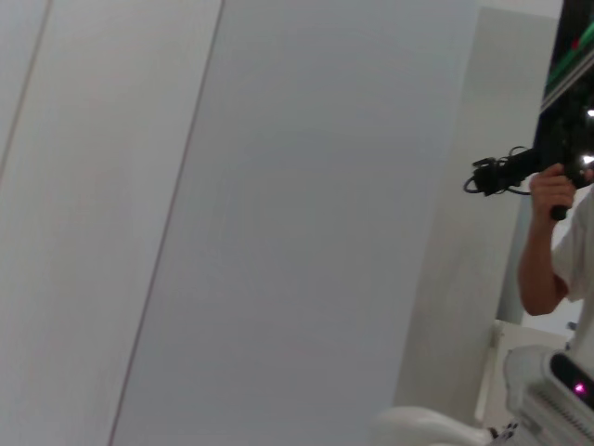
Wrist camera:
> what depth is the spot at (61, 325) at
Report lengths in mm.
About 621 mm from the camera.
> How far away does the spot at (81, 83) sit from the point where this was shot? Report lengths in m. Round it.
About 0.57 m from the camera.
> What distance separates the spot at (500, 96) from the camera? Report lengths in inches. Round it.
Its depth is about 77 in.
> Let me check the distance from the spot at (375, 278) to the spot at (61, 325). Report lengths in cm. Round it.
Close to 43 cm.
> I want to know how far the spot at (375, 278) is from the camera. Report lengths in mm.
831 mm or so.
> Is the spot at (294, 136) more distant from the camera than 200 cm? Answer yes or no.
No.
